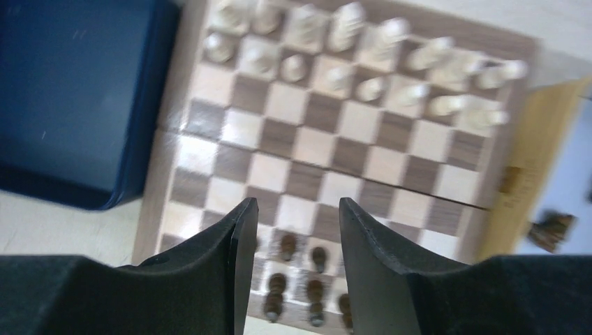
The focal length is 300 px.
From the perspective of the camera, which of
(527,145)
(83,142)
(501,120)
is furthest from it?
(83,142)

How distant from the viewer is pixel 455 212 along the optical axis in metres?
0.26

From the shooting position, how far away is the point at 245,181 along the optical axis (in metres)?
0.25

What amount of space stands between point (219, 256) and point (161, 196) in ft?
0.66

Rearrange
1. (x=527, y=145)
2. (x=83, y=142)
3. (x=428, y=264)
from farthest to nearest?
1. (x=83, y=142)
2. (x=527, y=145)
3. (x=428, y=264)

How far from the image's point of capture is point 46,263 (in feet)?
0.11

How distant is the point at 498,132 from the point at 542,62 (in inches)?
3.34

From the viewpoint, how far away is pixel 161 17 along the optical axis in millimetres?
219

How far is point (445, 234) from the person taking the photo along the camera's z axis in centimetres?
25.7

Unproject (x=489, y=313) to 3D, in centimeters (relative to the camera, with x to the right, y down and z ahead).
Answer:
(2.3, 1.7, 3.7)

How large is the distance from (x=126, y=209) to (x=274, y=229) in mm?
144

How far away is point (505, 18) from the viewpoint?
0.865 feet

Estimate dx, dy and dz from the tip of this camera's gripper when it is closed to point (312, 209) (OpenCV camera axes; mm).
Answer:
(11, 16, 106)

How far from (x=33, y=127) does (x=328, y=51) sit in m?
0.27

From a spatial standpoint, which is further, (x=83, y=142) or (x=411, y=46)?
(x=83, y=142)

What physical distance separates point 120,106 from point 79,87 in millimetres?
41

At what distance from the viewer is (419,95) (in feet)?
0.72

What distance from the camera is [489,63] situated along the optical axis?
0.794 feet

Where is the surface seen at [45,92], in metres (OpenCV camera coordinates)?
(-0.233, -0.072, 0.271)

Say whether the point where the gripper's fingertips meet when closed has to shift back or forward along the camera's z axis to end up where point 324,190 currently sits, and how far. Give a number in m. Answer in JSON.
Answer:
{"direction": "forward", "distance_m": 0.104}

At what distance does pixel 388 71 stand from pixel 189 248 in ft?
0.70

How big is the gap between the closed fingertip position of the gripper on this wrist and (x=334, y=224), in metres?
0.12

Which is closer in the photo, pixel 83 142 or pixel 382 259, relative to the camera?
pixel 382 259

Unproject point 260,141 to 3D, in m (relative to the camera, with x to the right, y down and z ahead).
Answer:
(-0.034, -0.026, 0.250)

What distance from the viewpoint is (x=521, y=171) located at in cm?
24.4

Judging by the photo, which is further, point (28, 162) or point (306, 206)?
point (28, 162)

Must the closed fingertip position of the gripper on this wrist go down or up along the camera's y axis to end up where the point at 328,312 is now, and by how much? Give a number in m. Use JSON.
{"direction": "down", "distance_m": 0.108}
